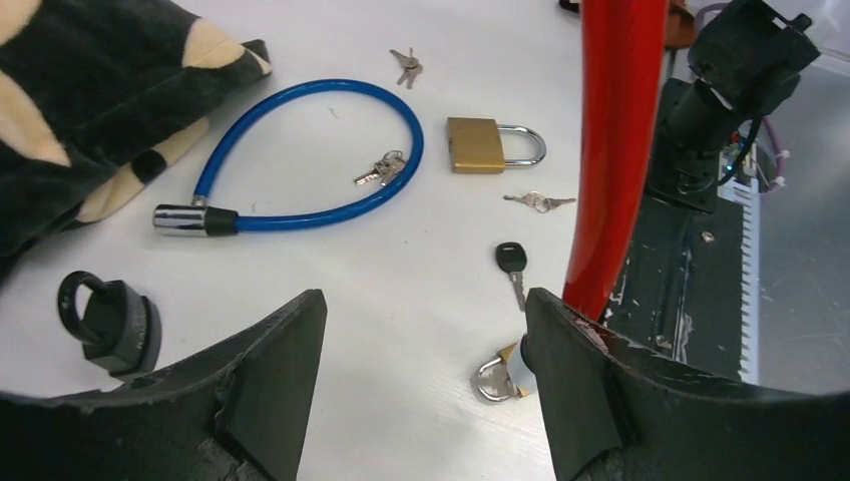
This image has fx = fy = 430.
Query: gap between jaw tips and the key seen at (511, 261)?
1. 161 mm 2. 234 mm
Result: 2
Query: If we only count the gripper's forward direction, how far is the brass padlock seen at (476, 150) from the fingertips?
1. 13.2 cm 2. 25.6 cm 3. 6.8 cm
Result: 2
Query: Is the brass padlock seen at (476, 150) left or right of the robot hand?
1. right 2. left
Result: 1
